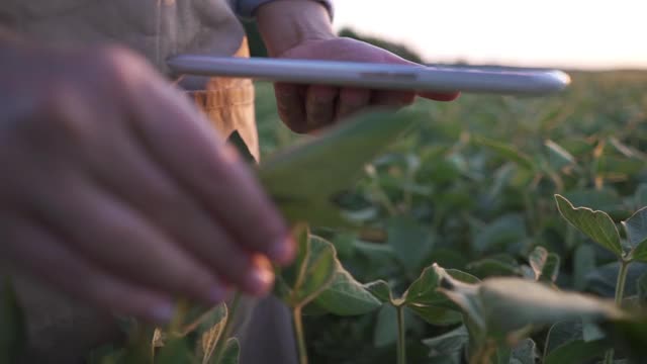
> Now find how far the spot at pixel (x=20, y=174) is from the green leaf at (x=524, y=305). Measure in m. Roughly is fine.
roughly 0.21 m
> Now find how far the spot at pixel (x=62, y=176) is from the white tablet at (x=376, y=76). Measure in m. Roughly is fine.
roughly 0.24 m
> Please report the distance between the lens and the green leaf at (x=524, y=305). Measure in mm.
roughly 450 mm
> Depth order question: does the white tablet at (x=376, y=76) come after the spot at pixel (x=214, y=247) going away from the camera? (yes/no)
yes
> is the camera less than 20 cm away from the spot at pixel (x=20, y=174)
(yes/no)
no
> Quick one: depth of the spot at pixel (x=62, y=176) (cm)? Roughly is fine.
roughly 39 cm
